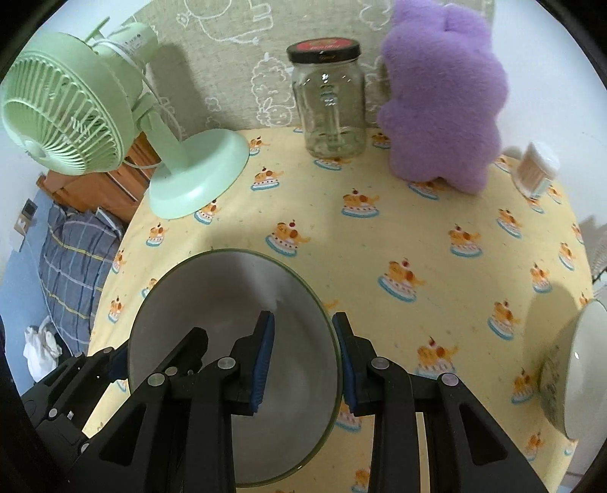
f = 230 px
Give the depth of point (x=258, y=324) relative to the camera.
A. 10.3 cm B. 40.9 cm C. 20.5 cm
A.

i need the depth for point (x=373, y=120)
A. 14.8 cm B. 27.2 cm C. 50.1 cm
B.

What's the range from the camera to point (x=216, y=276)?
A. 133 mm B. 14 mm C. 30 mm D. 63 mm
A.

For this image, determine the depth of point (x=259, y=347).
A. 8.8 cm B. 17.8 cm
A.

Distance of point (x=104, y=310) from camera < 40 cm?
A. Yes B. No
A.

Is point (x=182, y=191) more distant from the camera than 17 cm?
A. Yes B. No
A.

